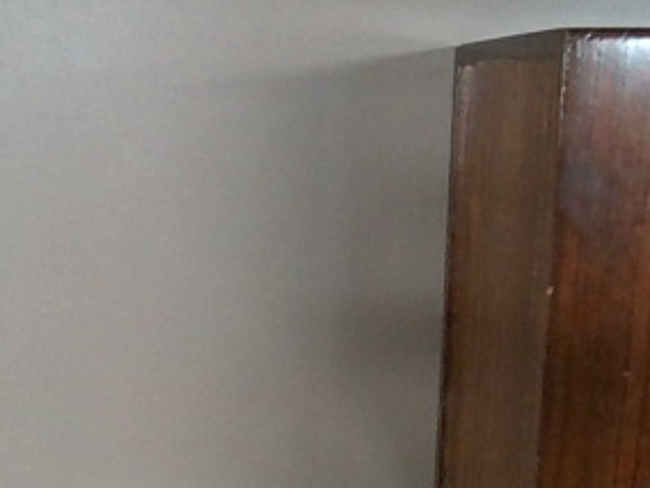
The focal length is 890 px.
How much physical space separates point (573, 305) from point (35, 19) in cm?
38.7

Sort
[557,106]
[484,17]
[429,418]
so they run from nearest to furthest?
[557,106] → [484,17] → [429,418]

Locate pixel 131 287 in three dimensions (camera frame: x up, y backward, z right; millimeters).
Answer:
(-31, -611, -136)

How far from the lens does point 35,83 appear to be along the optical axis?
58.1 centimetres

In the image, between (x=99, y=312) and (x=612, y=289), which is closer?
(x=612, y=289)

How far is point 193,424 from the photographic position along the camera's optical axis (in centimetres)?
63.2

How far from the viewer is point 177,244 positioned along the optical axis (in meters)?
0.61

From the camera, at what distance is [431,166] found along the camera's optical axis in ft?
2.01

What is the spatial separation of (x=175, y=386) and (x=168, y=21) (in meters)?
0.25

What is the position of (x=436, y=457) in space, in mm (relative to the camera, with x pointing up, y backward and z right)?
(-153, -649, 78)

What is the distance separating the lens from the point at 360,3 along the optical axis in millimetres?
589

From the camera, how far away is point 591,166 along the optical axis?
400mm

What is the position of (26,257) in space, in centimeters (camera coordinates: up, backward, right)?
(-1.0, -60.1, -20.9)

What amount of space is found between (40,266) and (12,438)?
13.0 centimetres

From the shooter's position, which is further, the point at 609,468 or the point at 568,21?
the point at 568,21

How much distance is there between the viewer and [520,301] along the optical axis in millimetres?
452

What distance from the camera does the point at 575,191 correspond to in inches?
15.83

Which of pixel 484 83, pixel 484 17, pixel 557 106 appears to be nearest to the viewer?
pixel 557 106

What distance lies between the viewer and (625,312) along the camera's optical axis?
1.356ft

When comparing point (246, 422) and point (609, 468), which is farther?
point (246, 422)

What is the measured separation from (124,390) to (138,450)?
0.151ft

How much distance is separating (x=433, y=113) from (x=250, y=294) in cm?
17.5

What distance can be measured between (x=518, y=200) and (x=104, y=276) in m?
0.29
